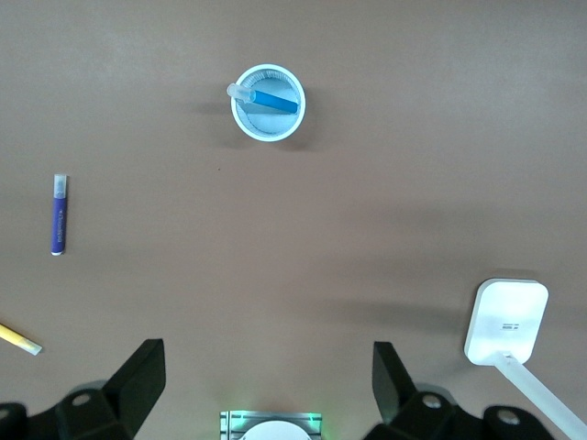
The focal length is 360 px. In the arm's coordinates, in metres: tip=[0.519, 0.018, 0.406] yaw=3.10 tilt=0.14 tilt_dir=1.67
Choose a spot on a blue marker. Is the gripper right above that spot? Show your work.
Blue marker: pixel (266, 98)
Spot straight below the gripper: (280, 194)
Offset right in the image ≈ -0.015 m
Offset up in the image ≈ 0.139 m
Image right, in the arm's axes = (cos(yaw), sin(yaw)) = (cos(3.10), sin(3.10)) = (-0.999, 0.042)
Image up, in the arm's axes = (-sin(yaw), cos(yaw)) = (-0.042, -0.999)
Move = offset right × image right + offset up × image up = -0.015 × (-0.999, 0.042) + 0.139 × (-0.042, -0.999) = (0.009, -0.139) m
Goal = tip + move = (0.519, 0.018) + (0.009, -0.139) = (0.528, -0.121) m
Length of the move = √(0.009² + (-0.139)²) = 0.139 m
Lined up (within 0.02 m)? 0.139 ≥ 0.02, so no
